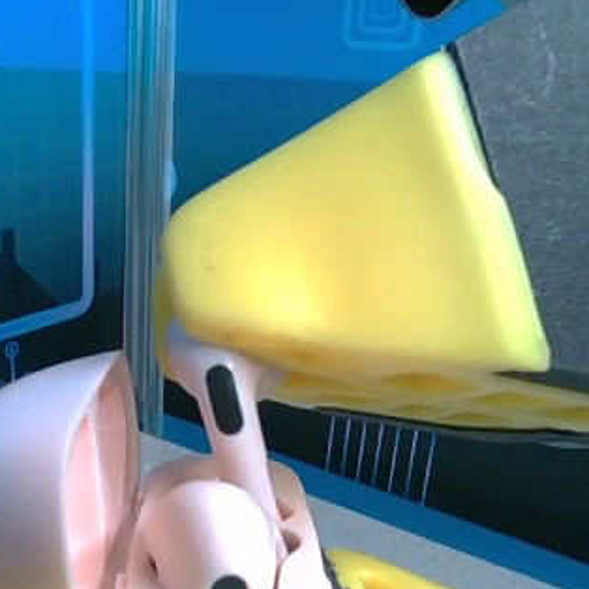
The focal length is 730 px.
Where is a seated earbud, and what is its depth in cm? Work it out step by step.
Pixel: (212, 543)
Edge pixels: (147, 553), (278, 553)
Size in the image = 278 - 147 = 131 px
Physical size ≈ 1.2 cm
Distance from the camera = focal length · physical size / size in the image = 730 · 1.2 / 131 = 6.7 cm
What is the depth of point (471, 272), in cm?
7.0
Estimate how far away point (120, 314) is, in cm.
88.4
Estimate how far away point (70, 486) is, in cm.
6.4
